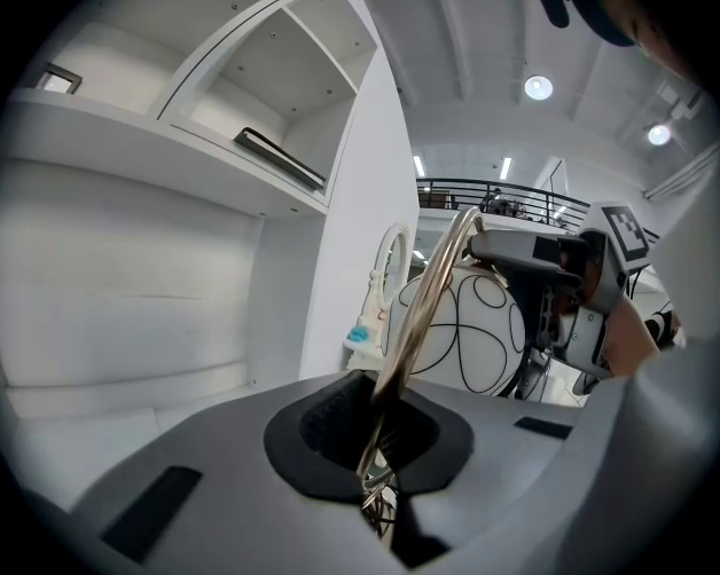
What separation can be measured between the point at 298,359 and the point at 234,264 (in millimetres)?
292

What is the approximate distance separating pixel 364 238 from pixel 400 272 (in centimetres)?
74.3

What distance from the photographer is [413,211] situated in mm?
1670

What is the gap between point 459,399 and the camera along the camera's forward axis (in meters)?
0.068

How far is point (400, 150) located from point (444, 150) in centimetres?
403.4

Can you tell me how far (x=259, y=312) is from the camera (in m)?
0.406

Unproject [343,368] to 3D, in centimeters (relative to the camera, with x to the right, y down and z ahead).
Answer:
(-10.5, 51.1, 103.1)

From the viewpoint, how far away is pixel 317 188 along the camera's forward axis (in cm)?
26.5

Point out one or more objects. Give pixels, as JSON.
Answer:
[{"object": "lamp", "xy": [476, 327]}]

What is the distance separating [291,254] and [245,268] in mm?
177

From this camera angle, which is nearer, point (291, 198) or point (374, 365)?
point (291, 198)

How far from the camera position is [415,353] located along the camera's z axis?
7.5 centimetres

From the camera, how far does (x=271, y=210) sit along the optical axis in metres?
0.330

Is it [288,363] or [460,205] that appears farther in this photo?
[460,205]

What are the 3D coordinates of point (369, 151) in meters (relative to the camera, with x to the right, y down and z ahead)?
(0.051, -0.720, 0.774)

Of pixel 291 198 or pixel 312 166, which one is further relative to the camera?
pixel 312 166

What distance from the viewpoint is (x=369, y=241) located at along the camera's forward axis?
995 millimetres

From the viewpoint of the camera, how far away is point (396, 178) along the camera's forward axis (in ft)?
3.740
